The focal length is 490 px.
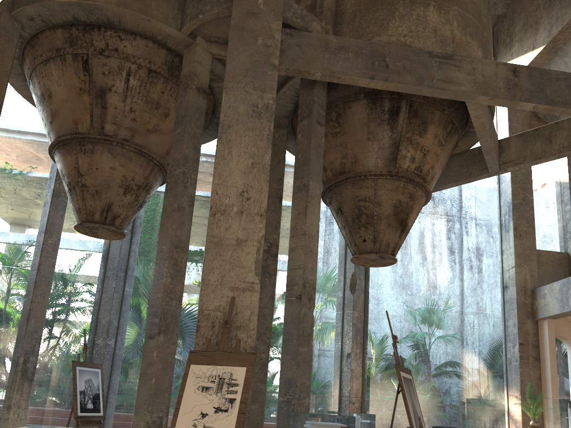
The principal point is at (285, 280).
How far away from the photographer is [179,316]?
6.66 metres

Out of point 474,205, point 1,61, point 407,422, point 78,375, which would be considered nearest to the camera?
point 1,61

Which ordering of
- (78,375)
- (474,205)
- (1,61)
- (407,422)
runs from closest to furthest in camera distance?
(1,61)
(78,375)
(407,422)
(474,205)

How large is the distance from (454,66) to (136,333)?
34.4m

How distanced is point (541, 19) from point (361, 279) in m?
7.36

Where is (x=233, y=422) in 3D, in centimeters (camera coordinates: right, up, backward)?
(-45, -123, -424)

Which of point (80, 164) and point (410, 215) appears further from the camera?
point (410, 215)

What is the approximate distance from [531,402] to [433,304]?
3980 centimetres

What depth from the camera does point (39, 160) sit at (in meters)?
43.3

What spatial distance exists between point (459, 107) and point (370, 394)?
39591 mm

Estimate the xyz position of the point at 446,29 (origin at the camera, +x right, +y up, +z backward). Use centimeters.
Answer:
(249, 389, -760)

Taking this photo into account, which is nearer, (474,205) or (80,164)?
(80,164)

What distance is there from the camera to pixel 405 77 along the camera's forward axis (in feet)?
23.4

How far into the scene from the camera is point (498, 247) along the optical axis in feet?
178

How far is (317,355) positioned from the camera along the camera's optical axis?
4596 cm

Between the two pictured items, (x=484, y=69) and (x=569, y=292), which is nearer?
(x=484, y=69)

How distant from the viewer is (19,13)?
7.15 m

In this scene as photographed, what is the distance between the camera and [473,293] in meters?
51.7

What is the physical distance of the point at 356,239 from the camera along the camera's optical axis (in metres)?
8.52

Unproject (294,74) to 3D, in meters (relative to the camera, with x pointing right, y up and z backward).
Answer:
(0.12, 2.96, -7.06)

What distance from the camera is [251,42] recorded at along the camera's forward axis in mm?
5929

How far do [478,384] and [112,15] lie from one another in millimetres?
51994

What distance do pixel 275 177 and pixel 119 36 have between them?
11.5ft
